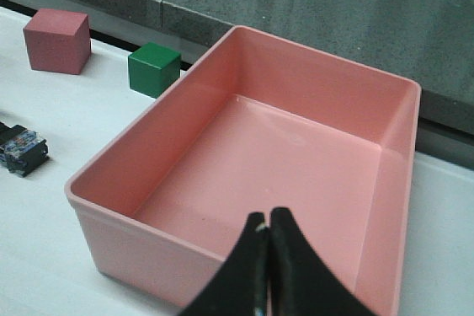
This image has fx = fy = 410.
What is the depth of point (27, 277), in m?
0.338
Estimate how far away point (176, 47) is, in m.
0.584
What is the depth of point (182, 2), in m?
0.556
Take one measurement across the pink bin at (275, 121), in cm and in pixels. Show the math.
Real size ≈ 25.7 cm
Opposite edges: (98, 154), (409, 186)
Size in the image = √((409 - 98)² + (186 - 154)²) = 313 px
